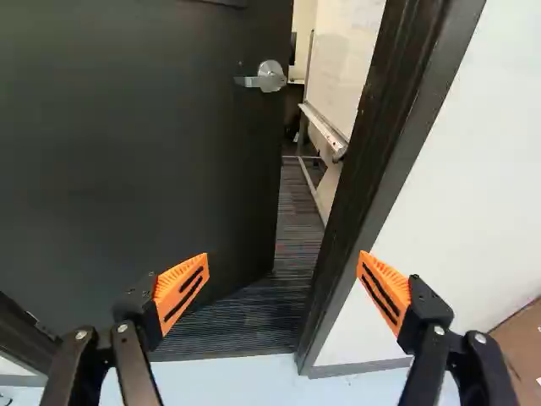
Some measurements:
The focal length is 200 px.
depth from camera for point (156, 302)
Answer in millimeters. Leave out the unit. 118
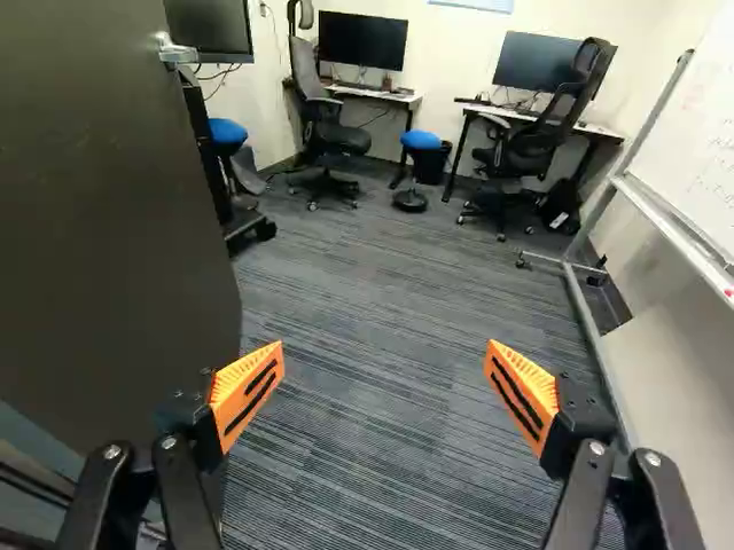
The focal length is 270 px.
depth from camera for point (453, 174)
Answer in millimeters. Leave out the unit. 2721
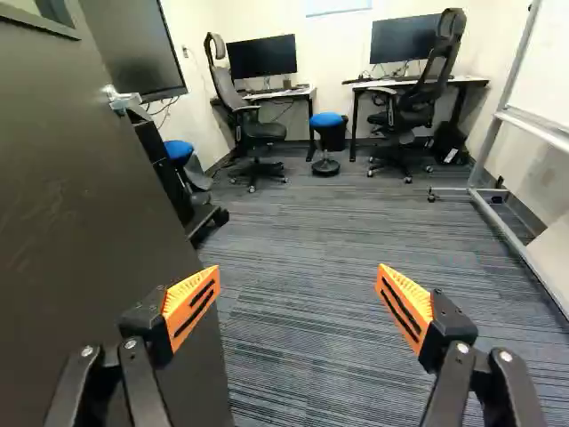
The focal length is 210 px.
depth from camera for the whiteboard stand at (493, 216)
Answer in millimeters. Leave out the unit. 1376
